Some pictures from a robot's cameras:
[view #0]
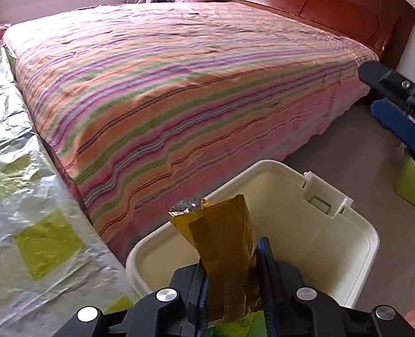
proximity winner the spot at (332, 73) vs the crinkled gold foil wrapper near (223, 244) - the crinkled gold foil wrapper near (223, 244)
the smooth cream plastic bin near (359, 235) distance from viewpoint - 9.4 inches
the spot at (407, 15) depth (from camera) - 48.0 inches
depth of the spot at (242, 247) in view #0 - 3.6 inches
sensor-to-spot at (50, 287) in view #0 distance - 6.2 inches
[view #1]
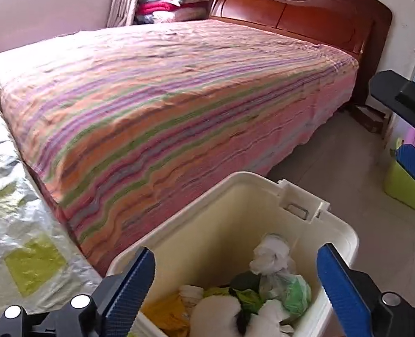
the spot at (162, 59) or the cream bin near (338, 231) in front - the cream bin near (338, 231)
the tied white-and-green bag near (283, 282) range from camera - 10.1 inches
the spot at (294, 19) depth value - 69.7 inches
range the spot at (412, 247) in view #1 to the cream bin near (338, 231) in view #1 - 36.0 inches
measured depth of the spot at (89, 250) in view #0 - 7.5 inches
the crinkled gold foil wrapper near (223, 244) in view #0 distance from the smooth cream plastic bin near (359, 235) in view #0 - 8.7 inches
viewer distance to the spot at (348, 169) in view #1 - 47.9 inches
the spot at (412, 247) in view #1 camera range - 30.9 inches
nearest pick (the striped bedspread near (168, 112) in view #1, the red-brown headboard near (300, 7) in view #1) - the striped bedspread
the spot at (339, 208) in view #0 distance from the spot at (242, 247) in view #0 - 8.3 inches
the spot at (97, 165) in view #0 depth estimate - 12.8 inches
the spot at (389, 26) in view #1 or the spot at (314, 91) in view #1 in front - the spot at (314, 91) in view #1
